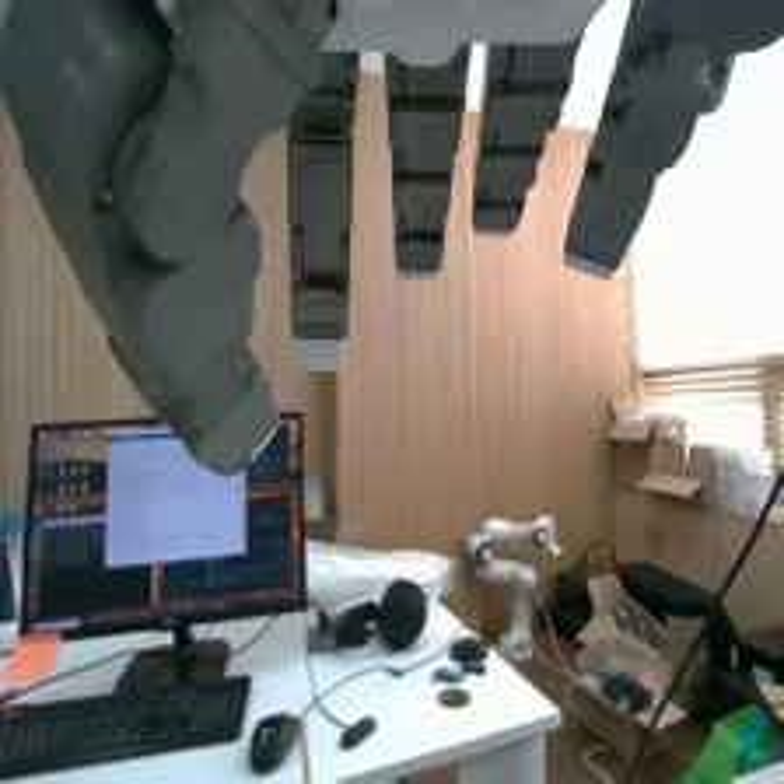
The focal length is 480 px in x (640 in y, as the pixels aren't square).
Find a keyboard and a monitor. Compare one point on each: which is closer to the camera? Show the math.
Keyboard: pixel (54, 736), depth ≈ 76.8 cm
Monitor: pixel (89, 516), depth ≈ 95.1 cm
Depths: 76.8 < 95.1
Answer: keyboard
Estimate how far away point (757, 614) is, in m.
2.321
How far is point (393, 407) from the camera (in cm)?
266.8
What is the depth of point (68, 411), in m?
2.379
